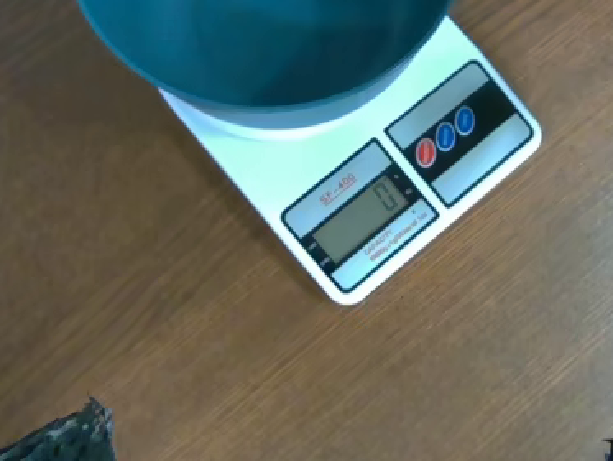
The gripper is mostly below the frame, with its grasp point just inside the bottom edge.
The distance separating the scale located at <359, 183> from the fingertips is 20.8 centimeters.
